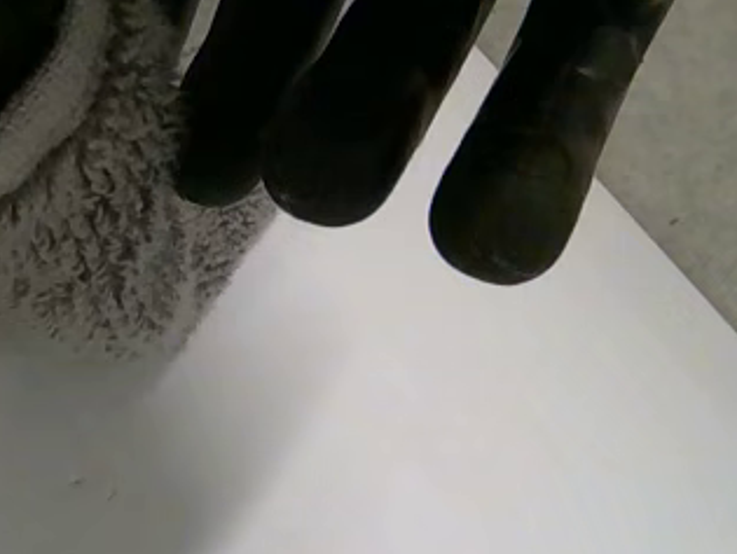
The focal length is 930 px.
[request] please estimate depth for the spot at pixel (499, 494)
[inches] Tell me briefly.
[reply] The camera is 11.3 inches from the spot at pixel (499, 494).
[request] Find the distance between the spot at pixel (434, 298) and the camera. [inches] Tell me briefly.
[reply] The depth is 13.5 inches.
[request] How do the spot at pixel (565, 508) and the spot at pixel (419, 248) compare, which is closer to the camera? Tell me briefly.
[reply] The spot at pixel (565, 508) is closer.
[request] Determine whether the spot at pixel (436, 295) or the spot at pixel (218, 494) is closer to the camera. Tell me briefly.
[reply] The spot at pixel (218, 494).
